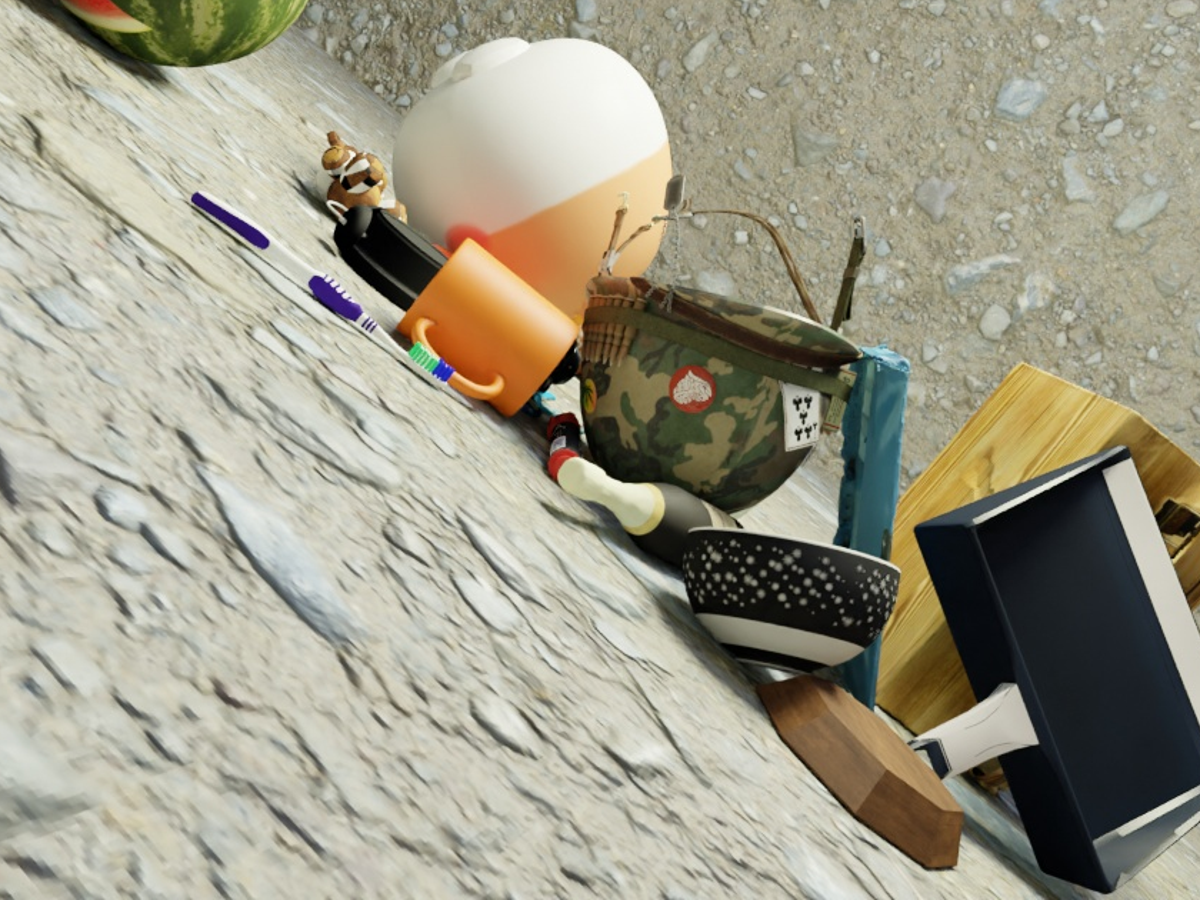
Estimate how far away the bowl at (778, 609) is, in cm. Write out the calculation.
Opposite edges: (682, 569), (894, 606)
True span ≈ 12.1 cm
Apparent span = √((894 - 682)² + (606 - 569)²) = 215 px
Focal length ≈ 1310 px
Depth = focal length · true span / apparent span = 1310 · 12.1 / 215 = 73.7 cm
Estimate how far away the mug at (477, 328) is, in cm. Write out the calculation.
Opposite edges: (426, 286), (547, 383)
True span ≈ 10.1 cm
Apparent span = √((547 - 426)² + (383 - 286)²) = 155 px
Depth = focal length · true span / apparent span = 1310 · 10.1 / 155 = 85.4 cm
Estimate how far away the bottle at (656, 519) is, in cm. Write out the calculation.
Opposite edges: (555, 471), (737, 527)
True span ≈ 11.7 cm
Apparent span = √((737 - 555)² + (527 - 471)²) = 190 px
Depth = focal length · true span / apparent span = 1310 · 11.7 / 190 = 80.7 cm
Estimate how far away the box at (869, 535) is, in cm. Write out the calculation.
Opposite edges: (880, 346), (850, 693)
True span ≈ 23.7 cm
Apparent span = √((880 - 850)² + (693 - 346)²) = 348 px
Depth = focal length · true span / apparent span = 1310 · 23.7 / 348 = 89.2 cm
